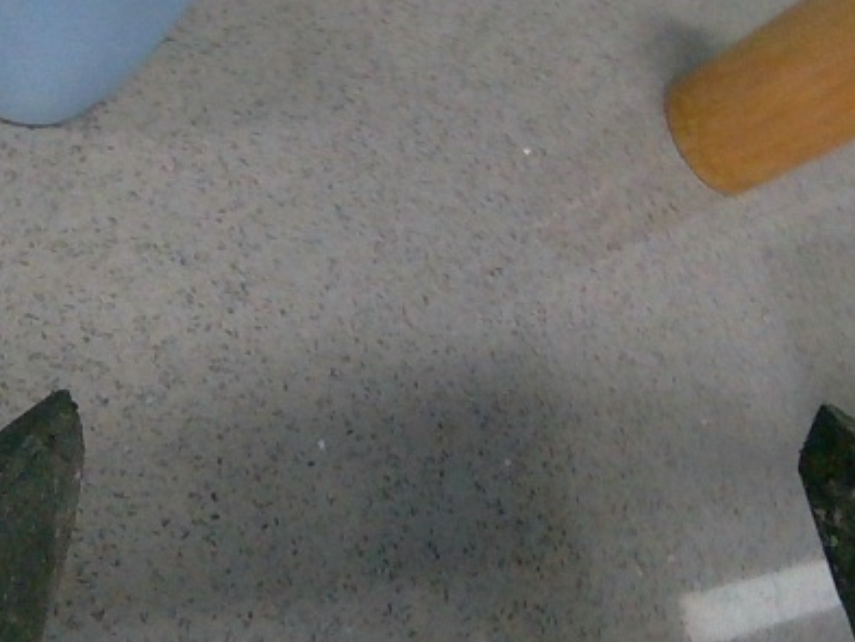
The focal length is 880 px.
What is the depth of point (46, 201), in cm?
29.0
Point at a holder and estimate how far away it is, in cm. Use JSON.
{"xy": [814, 72], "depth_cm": 42.9}
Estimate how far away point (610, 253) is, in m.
0.435
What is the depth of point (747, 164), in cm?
48.2
